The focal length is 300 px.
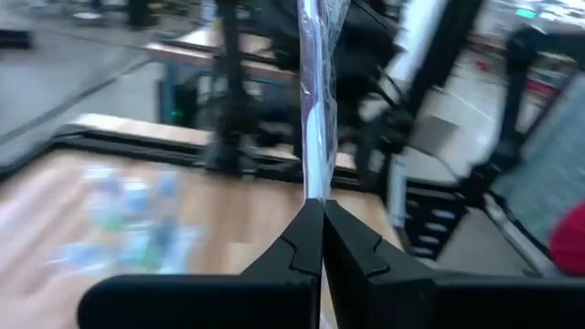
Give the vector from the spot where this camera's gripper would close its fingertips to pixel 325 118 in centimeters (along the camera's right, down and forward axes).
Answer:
(0.1, -3.7, -0.2)

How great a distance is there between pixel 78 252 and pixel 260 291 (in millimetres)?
516

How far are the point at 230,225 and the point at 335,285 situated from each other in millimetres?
473

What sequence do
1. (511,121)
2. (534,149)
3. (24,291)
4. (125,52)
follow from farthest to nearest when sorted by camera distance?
(125,52) → (534,149) → (511,121) → (24,291)

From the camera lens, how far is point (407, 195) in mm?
699

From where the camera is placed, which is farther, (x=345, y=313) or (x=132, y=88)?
(x=132, y=88)

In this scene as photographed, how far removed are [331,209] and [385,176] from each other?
2.005 feet

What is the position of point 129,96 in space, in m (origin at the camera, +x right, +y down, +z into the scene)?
(-1.598, -0.681, 2.842)

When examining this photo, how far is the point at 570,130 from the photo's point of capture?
183.9cm

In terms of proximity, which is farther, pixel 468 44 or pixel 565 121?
pixel 565 121

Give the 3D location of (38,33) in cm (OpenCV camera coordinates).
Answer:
(-333.0, -173.8, 381.6)

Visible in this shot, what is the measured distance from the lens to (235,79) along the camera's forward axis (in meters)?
0.58

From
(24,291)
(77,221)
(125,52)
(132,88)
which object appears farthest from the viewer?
(125,52)

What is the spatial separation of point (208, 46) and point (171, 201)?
4.303ft

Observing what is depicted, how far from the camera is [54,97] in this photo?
2.62 metres

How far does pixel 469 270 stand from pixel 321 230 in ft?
6.64

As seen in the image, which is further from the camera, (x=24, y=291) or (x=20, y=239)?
(x=20, y=239)

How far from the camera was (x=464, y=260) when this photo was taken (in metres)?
1.79

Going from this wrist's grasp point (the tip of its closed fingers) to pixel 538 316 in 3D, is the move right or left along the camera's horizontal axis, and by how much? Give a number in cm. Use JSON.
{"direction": "right", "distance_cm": 2.0}

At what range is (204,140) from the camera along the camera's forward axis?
748 millimetres

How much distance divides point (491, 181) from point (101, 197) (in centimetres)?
82.1

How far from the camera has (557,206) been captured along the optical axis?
1.85 metres

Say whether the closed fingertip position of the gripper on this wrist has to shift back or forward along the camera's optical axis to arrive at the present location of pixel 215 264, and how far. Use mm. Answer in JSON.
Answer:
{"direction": "forward", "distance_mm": 345}

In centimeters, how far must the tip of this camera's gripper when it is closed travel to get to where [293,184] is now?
56.9

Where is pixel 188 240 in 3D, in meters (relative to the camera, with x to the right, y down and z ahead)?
(-0.174, 0.122, 0.486)

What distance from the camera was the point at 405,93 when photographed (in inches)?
23.22

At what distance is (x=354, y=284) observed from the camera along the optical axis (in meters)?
0.07
